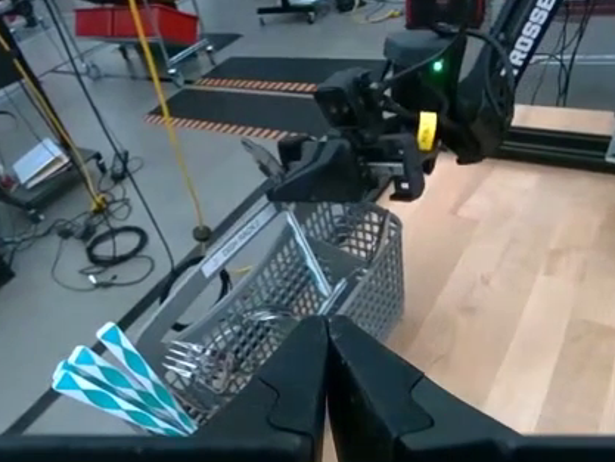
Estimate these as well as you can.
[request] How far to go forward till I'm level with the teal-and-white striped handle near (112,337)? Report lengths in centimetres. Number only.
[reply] 18.9
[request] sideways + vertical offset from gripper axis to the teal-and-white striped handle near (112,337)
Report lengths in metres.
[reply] left: 0.128 / down: 0.105
